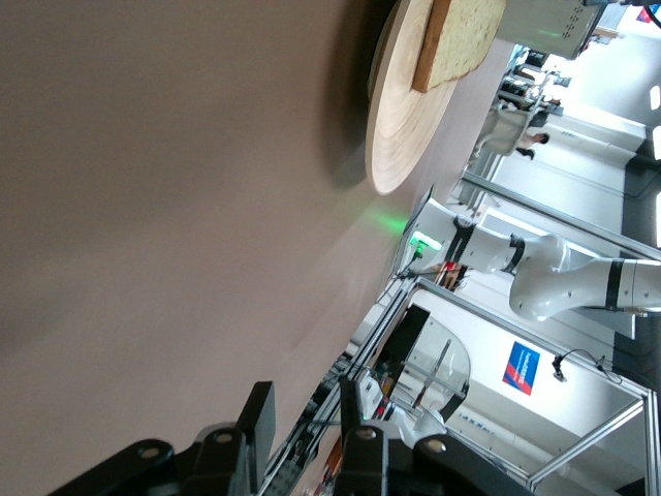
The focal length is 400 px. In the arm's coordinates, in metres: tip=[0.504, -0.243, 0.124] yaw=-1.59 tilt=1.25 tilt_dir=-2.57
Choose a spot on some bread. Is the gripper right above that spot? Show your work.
Bread: pixel (462, 26)
Going straight down, the gripper lands at: (92, 267)
Error right in the image ~ 0.432 m
Error up in the image ~ -0.063 m (measured parallel to the ground, though from here the point appears above the landing spot)
Image right, in the arm's axes = (cos(yaw), sin(yaw)) = (cos(-1.59), sin(-1.59)) = (-0.019, -1.000)
Image up, in the arm's axes = (-sin(yaw), cos(yaw)) = (1.000, -0.019)
Move = error right * image right + error up * image up = 0.432 * (-0.019, -1.000) + (-0.063) * (1.000, -0.019) = (-0.071, -0.431) m
Goal = tip + move = (0.504, -0.243) + (-0.071, -0.431) = (0.433, -0.674) m
Distance to move = sqrt((-0.071)**2 + (-0.431)**2) = 0.437 m
Lined up (within 0.02 m)? 0.437 >= 0.02, so no
